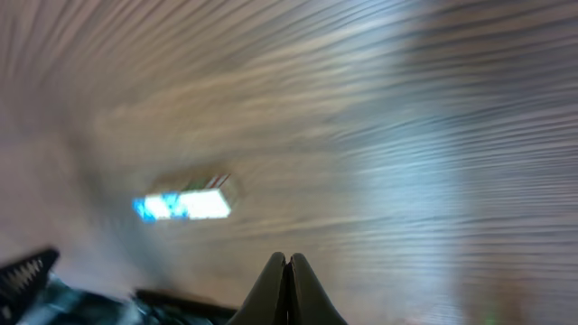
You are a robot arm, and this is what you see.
Question: Is the spot at pixel <362, 273> or the spot at pixel <415, 190> the nearer one?
Answer: The spot at pixel <415, 190>.

Question: Which is further off, the spot at pixel <444, 13> or the blocks at <182, 204>?
Answer: The blocks at <182, 204>.

Question: Which is farther out, the spot at pixel <202, 293> or the spot at pixel <21, 208>?
Answer: The spot at pixel <21, 208>.

Question: how far is the spot at pixel <362, 273> from the blocks at <182, 204> in real life
In centimetres, please.
Answer: 21.1 cm.

Question: At what distance from the camera does the spot at pixel <515, 69> appear in centimetres?
Answer: 16.6 cm.

